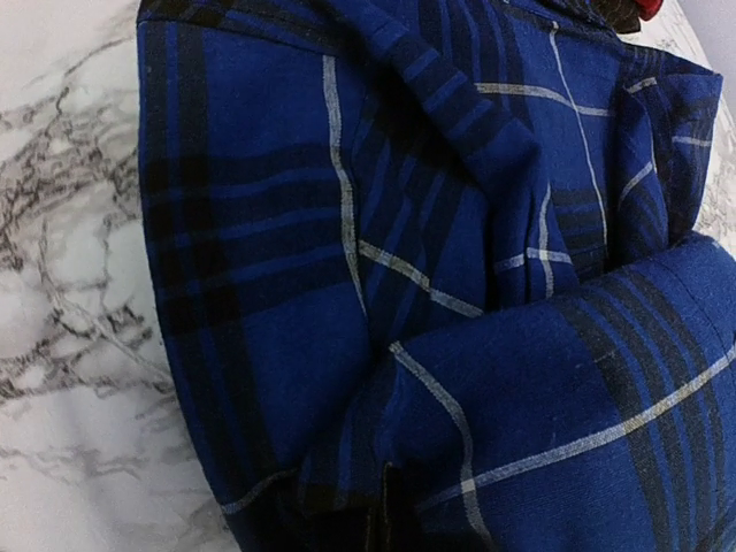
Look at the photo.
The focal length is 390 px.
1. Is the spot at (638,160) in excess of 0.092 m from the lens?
yep
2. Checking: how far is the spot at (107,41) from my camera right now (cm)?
8.4 cm
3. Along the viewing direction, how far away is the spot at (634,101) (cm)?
15.0 cm
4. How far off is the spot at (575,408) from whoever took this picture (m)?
0.080 m
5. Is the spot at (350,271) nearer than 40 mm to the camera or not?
nope
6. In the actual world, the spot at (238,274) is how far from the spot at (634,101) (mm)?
195 mm
